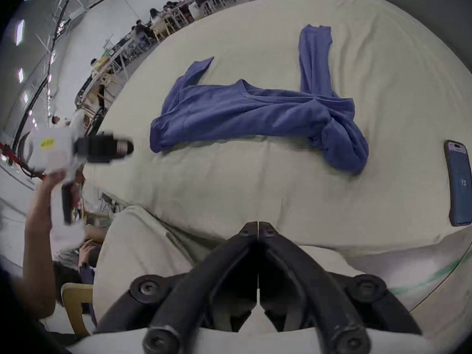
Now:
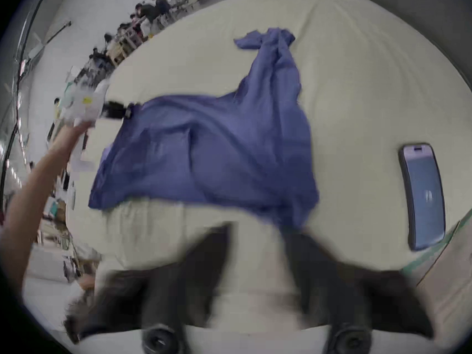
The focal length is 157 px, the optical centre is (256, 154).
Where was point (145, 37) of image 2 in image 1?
[192, 18]
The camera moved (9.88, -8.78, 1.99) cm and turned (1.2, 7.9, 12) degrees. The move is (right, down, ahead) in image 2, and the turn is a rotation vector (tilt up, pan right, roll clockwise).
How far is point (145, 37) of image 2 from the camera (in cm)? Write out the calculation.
Match in image 1: (192, 18)
Lens distortion: too large to triangulate
Estimated depth ≈ 315.8 cm
